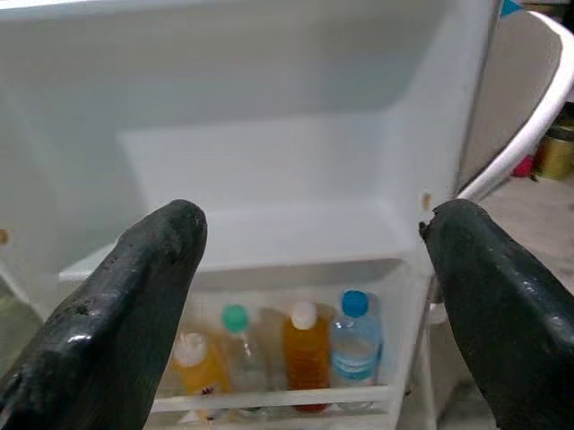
- nearest to cam (point (x=357, y=120)|point (x=352, y=352)): point (x=357, y=120)
- point (x=14, y=57) distance to camera: 235 mm
- estimated depth of point (x=511, y=330): 66 mm
- point (x=90, y=280) observed depth: 64 mm
